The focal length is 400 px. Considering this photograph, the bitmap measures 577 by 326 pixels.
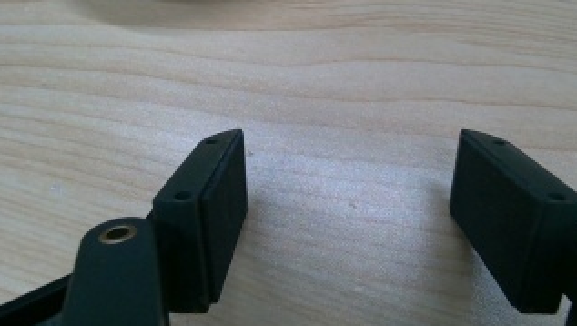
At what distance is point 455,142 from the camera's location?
11.6 cm

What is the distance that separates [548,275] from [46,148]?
5.25 inches

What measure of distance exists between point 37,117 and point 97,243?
0.285 feet

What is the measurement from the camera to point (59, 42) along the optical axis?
144 mm

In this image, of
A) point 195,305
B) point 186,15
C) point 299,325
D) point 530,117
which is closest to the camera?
point 195,305

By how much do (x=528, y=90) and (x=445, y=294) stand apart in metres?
0.074

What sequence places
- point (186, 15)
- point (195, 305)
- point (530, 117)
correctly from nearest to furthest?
point (195, 305)
point (530, 117)
point (186, 15)

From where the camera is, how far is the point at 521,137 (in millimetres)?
115

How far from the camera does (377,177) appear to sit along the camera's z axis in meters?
0.112

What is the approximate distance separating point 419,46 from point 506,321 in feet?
0.292

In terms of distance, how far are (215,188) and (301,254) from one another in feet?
0.131

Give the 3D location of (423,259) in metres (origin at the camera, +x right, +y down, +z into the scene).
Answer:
(0.035, 0.025, 0.101)

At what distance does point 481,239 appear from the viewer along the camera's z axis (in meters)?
0.080

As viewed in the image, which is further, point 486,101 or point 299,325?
point 486,101

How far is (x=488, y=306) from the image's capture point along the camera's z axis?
0.311 ft

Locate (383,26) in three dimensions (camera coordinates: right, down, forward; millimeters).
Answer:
(34, -49, 138)

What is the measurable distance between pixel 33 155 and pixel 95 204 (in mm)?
28

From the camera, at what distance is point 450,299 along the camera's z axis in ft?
0.316

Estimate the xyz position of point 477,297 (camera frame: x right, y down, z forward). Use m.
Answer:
(0.047, 0.033, 0.096)

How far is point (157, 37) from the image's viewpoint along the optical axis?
142mm

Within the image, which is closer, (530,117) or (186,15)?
(530,117)

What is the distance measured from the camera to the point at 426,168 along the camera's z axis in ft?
0.370

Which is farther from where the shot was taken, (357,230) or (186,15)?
(186,15)
